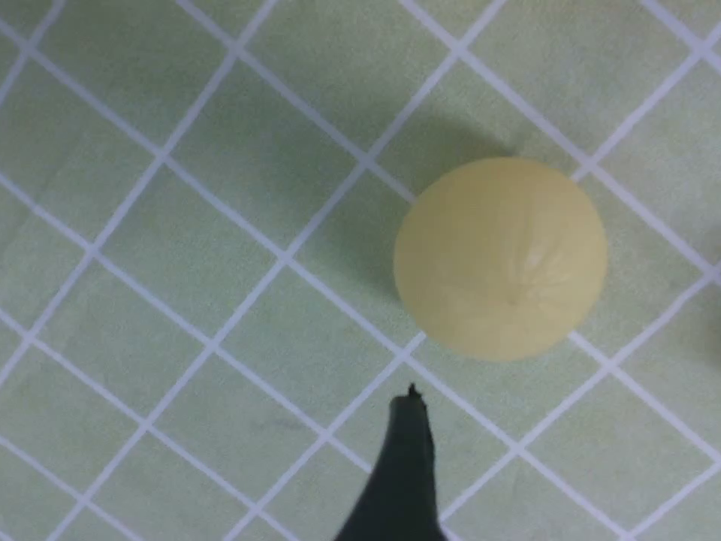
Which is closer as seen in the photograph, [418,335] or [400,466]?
[400,466]

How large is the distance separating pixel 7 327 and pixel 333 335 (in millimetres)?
111

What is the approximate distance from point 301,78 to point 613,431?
0.147 m

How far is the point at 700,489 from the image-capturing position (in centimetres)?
22.3

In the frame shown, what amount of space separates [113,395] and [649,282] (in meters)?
0.177

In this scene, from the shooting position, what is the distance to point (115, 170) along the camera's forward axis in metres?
0.210

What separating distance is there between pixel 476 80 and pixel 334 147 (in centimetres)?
4.5

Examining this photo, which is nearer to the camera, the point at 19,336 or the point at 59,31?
the point at 59,31

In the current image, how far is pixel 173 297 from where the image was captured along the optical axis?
0.719 ft

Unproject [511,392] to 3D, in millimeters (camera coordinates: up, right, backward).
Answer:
(-39, 48, -221)

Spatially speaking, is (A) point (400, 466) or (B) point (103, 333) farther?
(B) point (103, 333)

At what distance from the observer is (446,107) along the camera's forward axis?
199 millimetres

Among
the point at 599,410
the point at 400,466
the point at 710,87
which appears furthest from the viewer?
the point at 599,410

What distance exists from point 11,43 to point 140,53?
0.040m

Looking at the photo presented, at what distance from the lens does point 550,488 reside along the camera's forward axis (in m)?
0.228

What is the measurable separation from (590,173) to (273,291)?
102 mm

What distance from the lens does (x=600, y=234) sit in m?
0.184

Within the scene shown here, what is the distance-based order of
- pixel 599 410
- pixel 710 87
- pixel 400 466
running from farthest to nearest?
pixel 599 410, pixel 710 87, pixel 400 466

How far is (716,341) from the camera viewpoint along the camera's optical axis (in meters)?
0.210

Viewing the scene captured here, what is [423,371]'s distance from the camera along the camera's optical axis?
0.222 meters

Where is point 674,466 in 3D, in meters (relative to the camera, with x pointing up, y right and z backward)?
(-0.063, 0.100, -0.222)

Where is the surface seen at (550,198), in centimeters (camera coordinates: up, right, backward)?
(1.8, 4.7, -17.3)

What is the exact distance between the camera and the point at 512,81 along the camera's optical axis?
7.72 inches
